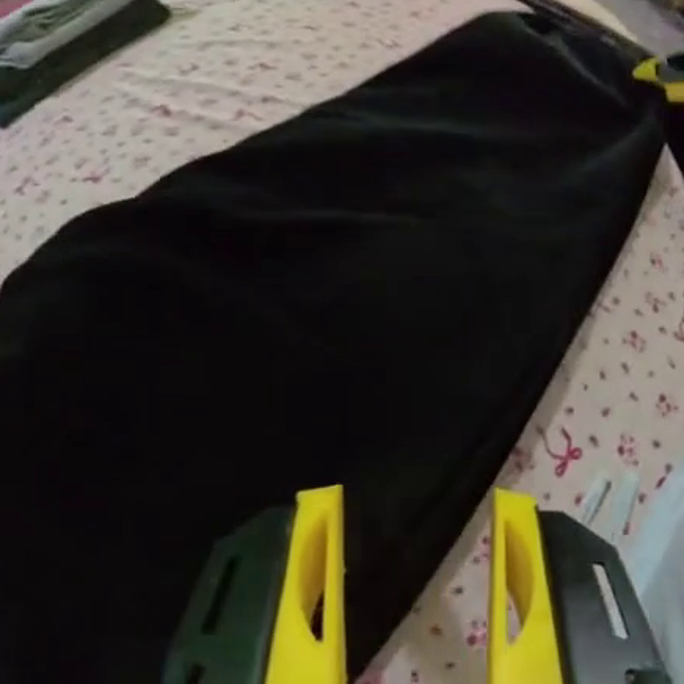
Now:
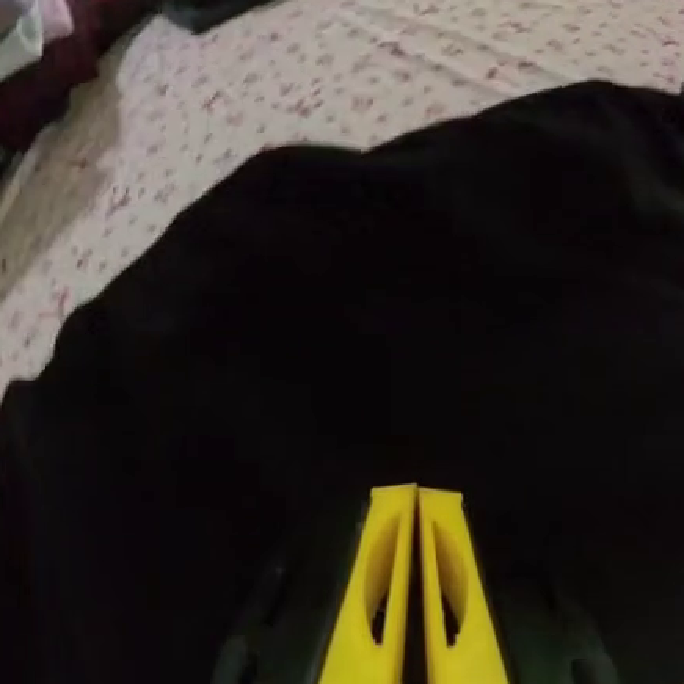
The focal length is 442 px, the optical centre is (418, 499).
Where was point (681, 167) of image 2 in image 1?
[383, 143]
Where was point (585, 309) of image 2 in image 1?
[313, 267]
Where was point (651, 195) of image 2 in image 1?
[358, 171]
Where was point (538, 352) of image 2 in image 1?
[283, 306]
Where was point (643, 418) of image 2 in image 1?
[373, 328]
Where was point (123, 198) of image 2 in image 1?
out of view
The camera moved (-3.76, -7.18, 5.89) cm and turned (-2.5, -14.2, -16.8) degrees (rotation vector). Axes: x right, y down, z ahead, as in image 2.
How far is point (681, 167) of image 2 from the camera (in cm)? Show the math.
Match in image 1: (383, 143)
Lens distortion: too large to triangulate
Estimated depth: about 19.1 cm
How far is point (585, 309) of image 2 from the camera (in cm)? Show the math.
Match in image 1: (313, 267)
Lens distortion: too large to triangulate
Estimated depth: about 19.3 cm
